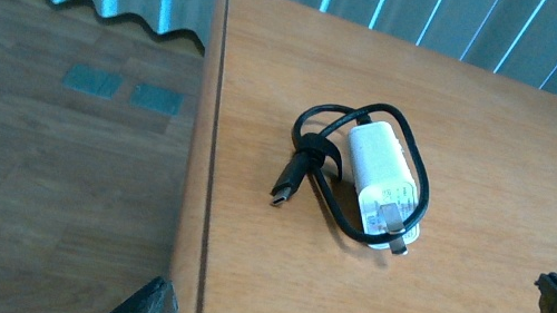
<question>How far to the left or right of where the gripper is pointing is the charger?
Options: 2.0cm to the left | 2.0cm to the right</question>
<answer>2.0cm to the right</answer>
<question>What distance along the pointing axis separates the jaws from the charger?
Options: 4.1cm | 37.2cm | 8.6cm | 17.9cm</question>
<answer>8.6cm</answer>
